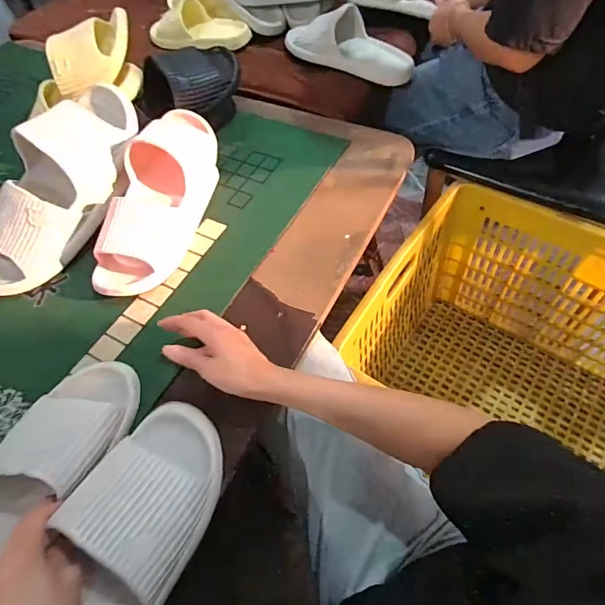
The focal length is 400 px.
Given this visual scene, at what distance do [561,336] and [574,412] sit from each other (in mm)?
174

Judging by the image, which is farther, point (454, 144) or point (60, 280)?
point (454, 144)

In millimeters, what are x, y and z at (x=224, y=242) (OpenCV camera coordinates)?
(-111, -89, 605)

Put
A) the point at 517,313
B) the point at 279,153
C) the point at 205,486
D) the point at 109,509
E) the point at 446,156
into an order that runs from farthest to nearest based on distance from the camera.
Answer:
the point at 517,313 > the point at 446,156 > the point at 279,153 > the point at 205,486 > the point at 109,509

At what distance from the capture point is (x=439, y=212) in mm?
735

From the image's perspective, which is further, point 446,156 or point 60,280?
point 446,156

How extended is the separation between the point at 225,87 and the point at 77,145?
10.13 inches

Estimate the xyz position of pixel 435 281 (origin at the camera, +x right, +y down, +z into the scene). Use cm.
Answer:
(33.5, -5.4, 98.3)

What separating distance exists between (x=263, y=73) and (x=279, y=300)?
21.24 inches

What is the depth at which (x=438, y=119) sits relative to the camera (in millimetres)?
731

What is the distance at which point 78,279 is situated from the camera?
1.962 ft

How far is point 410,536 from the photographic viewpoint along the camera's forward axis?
1.462 feet

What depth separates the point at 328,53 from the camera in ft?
2.557

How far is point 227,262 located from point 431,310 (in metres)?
0.637

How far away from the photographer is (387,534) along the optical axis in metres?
0.447

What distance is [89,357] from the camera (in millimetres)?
522

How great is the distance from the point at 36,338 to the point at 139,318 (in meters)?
0.127

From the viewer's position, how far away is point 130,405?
0.464m

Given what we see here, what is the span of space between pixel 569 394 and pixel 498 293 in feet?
0.937

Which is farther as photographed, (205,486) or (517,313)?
(517,313)

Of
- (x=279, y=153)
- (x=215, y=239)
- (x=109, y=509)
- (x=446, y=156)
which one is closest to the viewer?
(x=109, y=509)

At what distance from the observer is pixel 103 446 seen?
42.7 centimetres

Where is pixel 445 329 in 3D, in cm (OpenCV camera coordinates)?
(37.1, 7.0, 100.8)
